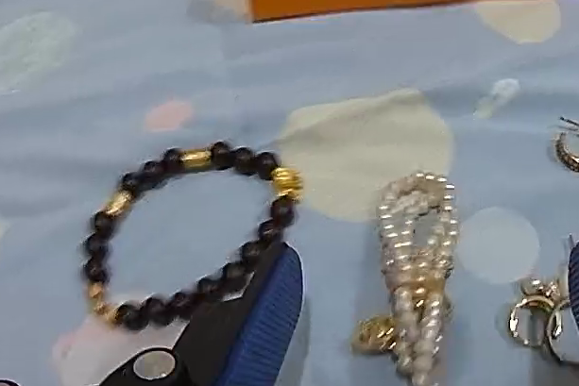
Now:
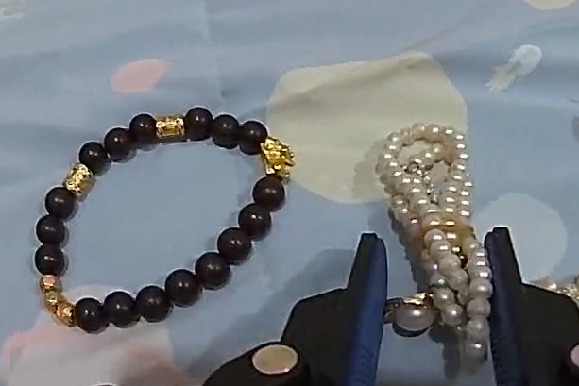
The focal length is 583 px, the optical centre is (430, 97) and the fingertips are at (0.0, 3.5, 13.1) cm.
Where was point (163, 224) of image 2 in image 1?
[191, 239]
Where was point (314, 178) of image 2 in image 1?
[319, 199]
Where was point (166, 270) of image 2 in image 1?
[195, 277]
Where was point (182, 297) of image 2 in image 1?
[209, 300]
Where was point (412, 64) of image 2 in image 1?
[403, 100]
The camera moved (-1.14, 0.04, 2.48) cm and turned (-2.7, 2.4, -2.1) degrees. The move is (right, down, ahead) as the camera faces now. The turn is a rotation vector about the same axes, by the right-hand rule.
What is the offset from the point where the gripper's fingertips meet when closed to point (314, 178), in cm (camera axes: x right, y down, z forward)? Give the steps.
Match in image 1: (319, 199)
Lens distortion: small
Without the rotation = (319, 199) rotated by (2.7, -2.4, 2.1) degrees = (291, 167)
Parallax in x = 291 - 314 = -23 px
Pixels from centre = 291 - 430 = -139 px
Depth = (focal length · move right - pixels from centre · move ahead) / parallax = (583 · (-1.14) - (-139) · 2.48) / (-23) = (-664.62 - (-344.72)) / (-23) = -319.9 / (-23) = 13.9 cm
Right of the camera = (x - centre x) · depth / focal length = (314 - 430) · 13.9 / 583 = -2.8 cm
Down from the camera = (y - centre y) · depth / focal length = (178 - 97) · 13.9 / 583 = 1.9 cm
From the fingertips = (right, down, depth) - fingertips = (-2.8, 1.9, 13.9) - (0.0, 3.5, 13.1) = (-2.8, -1.6, 0.8) cm
Between the fingers? maybe
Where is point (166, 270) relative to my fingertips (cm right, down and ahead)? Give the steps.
Match in image 1: (195, 277)
Lens distortion: large, but it mostly cancels out here
Without the rotation = (195, 277) rotated by (2.7, -2.4, 2.1) degrees = (163, 241)
Parallax in y = 241 - 270 = -29 px
Pixels from centre = 241 - 97 = 144 px
Depth = (focal length · move down - pixels from centre · move ahead) / parallax = (583 · 0.04 - 144 · 2.48) / (-29) = (23.32 - 357.12) / (-29) = -333.8 / (-29) = 11.5 cm
Right of the camera ≈ -5.8 cm
Down from the camera ≈ 3.8 cm
From the fingertips = (right, down, depth) - fingertips = (-5.8, 3.8, 11.5) - (0.0, 3.5, 13.1) = (-5.8, 0.3, -1.6) cm
Between the fingers? no
